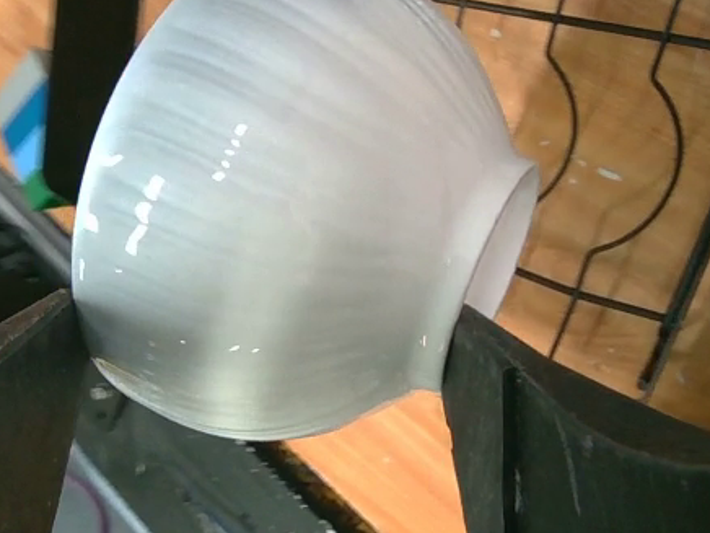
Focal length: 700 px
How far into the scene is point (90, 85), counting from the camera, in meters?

0.34 m.

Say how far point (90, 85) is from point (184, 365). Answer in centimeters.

26 cm.

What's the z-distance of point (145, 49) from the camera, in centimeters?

12 cm.

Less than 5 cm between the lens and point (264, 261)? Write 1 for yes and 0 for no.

0

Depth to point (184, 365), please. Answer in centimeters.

13 cm.

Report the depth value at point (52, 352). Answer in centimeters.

12 cm.

